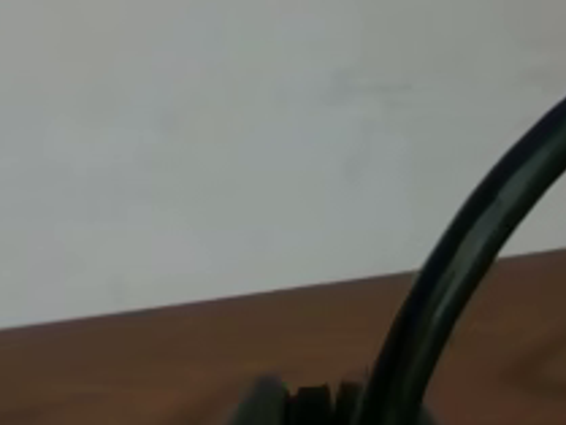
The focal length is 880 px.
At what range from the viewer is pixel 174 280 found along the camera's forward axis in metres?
0.58

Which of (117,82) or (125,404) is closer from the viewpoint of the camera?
(117,82)

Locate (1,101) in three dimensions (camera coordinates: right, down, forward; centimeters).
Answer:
(-15.3, -6.1, 48.5)

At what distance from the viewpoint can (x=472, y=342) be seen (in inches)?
22.06

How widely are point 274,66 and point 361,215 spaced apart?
0.13 meters

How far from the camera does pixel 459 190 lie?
0.58 meters

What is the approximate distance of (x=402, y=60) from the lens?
0.52 m

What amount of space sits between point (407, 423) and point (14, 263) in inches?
19.93

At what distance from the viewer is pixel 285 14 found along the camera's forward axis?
0.48 m

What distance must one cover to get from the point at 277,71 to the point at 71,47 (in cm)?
11.5

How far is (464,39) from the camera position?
0.52 meters

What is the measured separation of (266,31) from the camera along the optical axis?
488 mm

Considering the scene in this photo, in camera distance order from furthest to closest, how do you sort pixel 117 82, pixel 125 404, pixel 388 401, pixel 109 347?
1. pixel 109 347
2. pixel 125 404
3. pixel 117 82
4. pixel 388 401

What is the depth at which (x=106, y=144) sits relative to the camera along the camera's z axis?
0.51m

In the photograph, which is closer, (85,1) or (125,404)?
(85,1)

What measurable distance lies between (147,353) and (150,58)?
18.5cm

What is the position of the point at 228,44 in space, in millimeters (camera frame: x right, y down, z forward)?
(-30, -95, 490)

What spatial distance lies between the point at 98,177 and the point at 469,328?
252mm

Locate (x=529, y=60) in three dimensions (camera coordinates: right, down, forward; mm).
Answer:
(154, -94, 534)

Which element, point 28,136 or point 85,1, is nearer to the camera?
point 85,1

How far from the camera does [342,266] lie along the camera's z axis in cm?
60.0

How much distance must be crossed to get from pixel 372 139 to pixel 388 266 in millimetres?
105

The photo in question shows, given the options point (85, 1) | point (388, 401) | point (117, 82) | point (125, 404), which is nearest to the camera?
point (388, 401)
